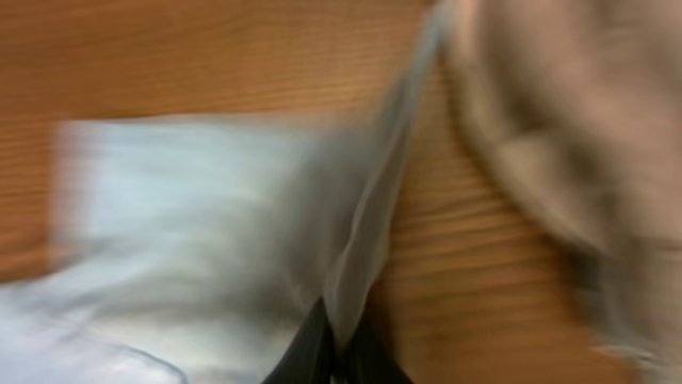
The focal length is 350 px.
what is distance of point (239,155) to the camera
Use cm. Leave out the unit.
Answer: 15.2
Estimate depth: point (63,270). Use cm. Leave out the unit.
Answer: 16.4
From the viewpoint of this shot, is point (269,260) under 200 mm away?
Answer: yes
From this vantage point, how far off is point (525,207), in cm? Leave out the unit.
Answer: 14.4
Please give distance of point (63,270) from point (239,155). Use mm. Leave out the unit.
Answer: 104
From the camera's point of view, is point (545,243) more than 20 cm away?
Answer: no
